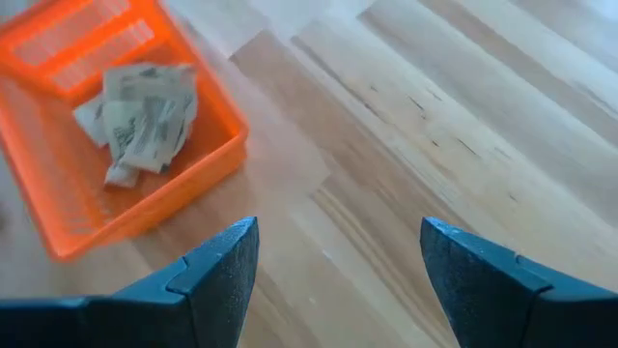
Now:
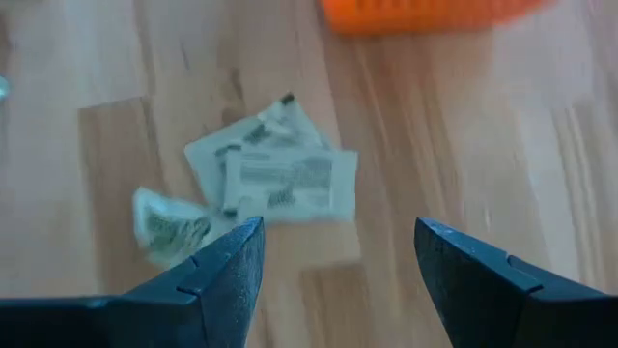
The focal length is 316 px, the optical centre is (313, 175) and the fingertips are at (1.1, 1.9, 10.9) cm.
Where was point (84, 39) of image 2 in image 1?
out of view
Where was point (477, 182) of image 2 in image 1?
[290, 278]
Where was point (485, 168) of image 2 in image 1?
[290, 265]
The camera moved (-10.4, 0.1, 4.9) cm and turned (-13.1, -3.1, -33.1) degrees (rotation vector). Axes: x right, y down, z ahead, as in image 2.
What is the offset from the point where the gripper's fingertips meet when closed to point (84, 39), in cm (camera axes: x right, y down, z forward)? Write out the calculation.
In image 1: out of view, so can't triangulate
Estimated depth: about 16.7 cm
Right of the camera: about -12.3 cm
Down from the camera: about -7.3 cm
Offset = (right, down, depth) - fingertips = (-12.3, -7.3, 16.7) - (1.1, 1.9, 10.9) = (-13.4, -9.2, 5.8) cm
Between the fingers? no
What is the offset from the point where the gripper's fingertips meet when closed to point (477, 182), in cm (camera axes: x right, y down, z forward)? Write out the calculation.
In image 1: (290, 278)
Lens distortion: small
With the camera's turn undone = (290, 278) rotated by (13.1, 3.1, 33.1) degrees = (277, 183)
Disparity in x = 277 - 477 = -200 px
Pixels from centre = 277 - 313 = -36 px
Depth = (focal length * move right - pixels from centre * move ahead) / disparity = (316 * (-10.4) - (-36) * 4.9) / (-200) = (-3286.4 - (-176.4)) / (-200) = -3110 / (-200) = 15.6 cm
Right of the camera = (x - centre x) * depth / focal length = (477 - 313) * 15.6 / 316 = 8.1 cm
Down from the camera = (y - centre y) * depth / focal length = (182 - 175) * 15.6 / 316 = 0.3 cm
Offset = (right, down, depth) - fingertips = (8.1, 0.3, 15.6) - (1.1, 1.9, 10.9) = (7.0, -1.6, 4.7) cm
Between the fingers? no
